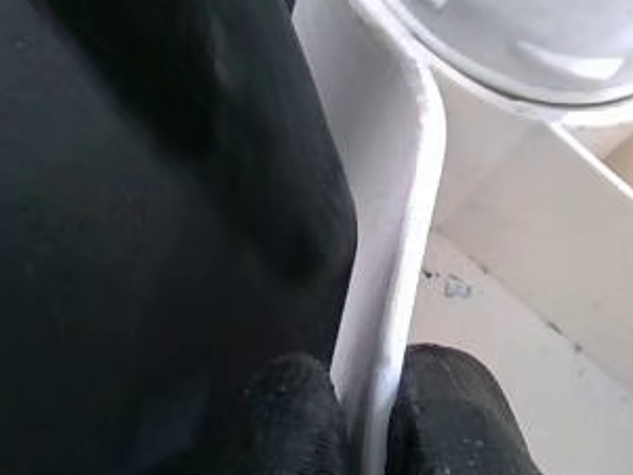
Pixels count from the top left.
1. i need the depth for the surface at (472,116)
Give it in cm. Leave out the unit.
11.8
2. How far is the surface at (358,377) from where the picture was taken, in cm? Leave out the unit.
8.7
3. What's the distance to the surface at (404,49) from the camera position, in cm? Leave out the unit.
11.0
